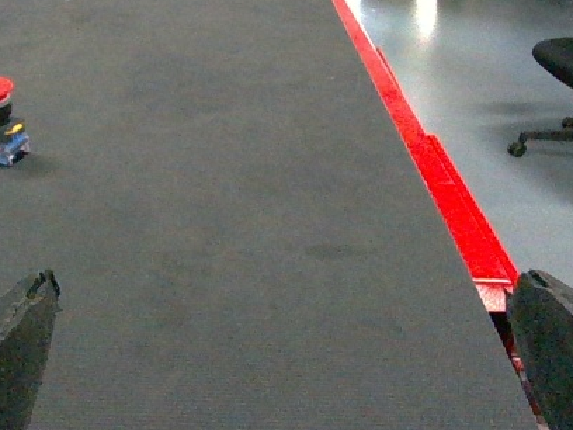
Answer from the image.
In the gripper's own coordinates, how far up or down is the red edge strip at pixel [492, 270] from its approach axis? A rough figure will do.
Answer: The gripper's vertical error to the red edge strip at pixel [492, 270], expressed in its own frame, is 9 inches down.
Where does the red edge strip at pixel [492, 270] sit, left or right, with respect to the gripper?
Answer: Horizontally, the red edge strip at pixel [492, 270] is offset from the gripper to the right.
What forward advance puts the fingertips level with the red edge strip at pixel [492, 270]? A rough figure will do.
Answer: For the fingertips to be even with the red edge strip at pixel [492, 270], the arm must advance 10 inches.
